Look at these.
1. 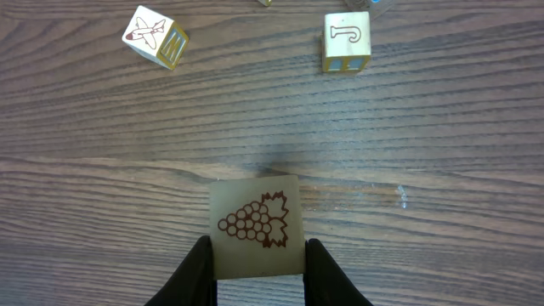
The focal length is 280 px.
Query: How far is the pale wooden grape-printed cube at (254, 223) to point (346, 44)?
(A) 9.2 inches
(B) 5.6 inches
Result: (B) 5.6 inches
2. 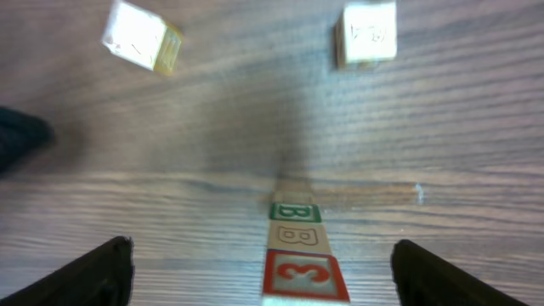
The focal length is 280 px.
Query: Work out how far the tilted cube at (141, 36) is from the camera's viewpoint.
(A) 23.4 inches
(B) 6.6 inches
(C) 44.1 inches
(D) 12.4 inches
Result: (B) 6.6 inches
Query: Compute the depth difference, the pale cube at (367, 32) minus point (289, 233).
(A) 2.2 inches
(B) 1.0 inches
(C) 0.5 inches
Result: (B) 1.0 inches
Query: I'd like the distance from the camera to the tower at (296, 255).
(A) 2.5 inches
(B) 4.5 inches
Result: (B) 4.5 inches
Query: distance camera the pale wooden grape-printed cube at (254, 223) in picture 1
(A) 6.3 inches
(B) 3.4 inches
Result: (B) 3.4 inches
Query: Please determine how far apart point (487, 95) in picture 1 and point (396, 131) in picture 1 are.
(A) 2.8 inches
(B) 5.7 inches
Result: (A) 2.8 inches
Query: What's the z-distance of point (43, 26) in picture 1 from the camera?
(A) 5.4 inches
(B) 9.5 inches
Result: (B) 9.5 inches
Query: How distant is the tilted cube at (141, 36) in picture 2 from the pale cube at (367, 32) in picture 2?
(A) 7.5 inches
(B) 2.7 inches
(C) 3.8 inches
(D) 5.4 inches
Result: (D) 5.4 inches
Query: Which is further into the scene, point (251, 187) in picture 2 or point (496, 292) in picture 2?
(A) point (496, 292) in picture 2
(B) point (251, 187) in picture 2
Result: (B) point (251, 187) in picture 2
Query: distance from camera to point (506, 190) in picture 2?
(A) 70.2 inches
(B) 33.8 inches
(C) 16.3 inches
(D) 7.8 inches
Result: (D) 7.8 inches
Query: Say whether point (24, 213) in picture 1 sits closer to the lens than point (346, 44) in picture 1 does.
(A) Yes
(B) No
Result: (B) No
